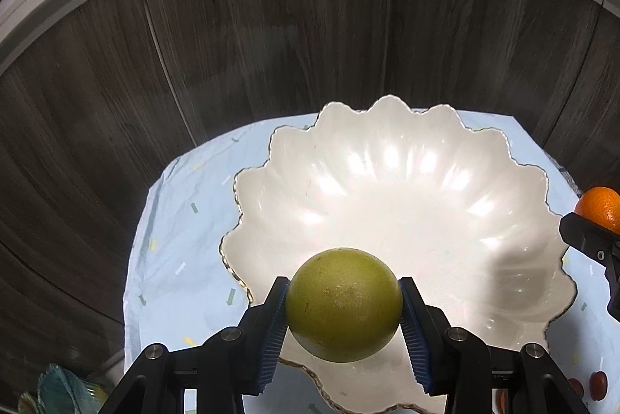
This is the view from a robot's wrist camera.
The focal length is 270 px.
**Question:** Edge to edge, how wide is the green fruit? No need to be exact. Write numbers in words.
**Answer:** forty-two millimetres

**Question:** Between the green fruit and the white scalloped bowl, which is at greater depth?
**Answer:** the white scalloped bowl

